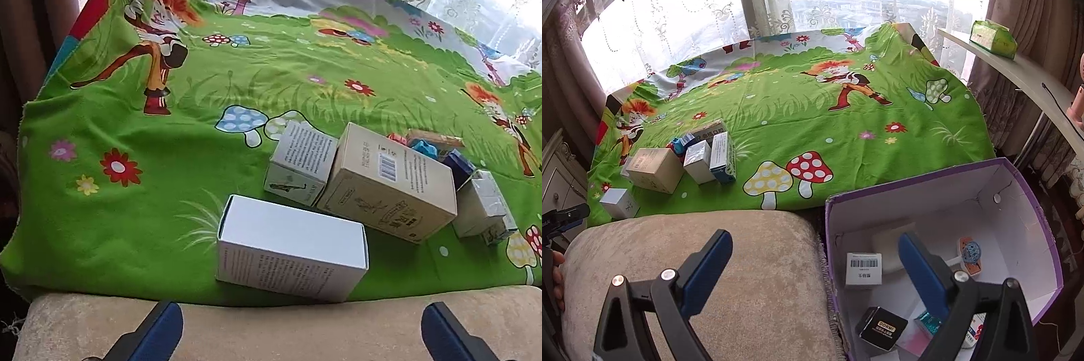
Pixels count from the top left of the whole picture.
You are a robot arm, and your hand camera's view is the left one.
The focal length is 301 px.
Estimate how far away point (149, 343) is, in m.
0.08
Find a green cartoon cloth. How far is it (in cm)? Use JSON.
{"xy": [135, 192], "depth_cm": 19.8}
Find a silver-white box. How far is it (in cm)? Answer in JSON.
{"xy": [486, 206], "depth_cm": 22.8}
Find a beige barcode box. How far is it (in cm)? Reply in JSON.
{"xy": [388, 187], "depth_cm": 19.4}
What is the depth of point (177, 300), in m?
0.17
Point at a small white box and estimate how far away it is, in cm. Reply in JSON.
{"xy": [300, 164], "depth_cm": 19.8}
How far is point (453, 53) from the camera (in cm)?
55.1
